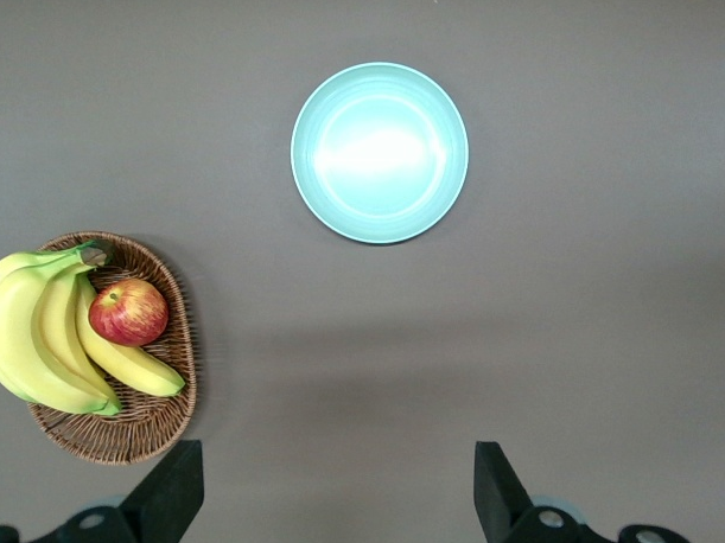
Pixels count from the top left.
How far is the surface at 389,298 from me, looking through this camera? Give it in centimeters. 55
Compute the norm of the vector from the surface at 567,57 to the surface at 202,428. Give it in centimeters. 62
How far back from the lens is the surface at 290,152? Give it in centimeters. 53
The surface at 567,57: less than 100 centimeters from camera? yep
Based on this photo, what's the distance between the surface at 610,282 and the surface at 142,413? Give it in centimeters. 59
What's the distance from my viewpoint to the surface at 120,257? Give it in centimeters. 53
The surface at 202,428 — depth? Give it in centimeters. 57
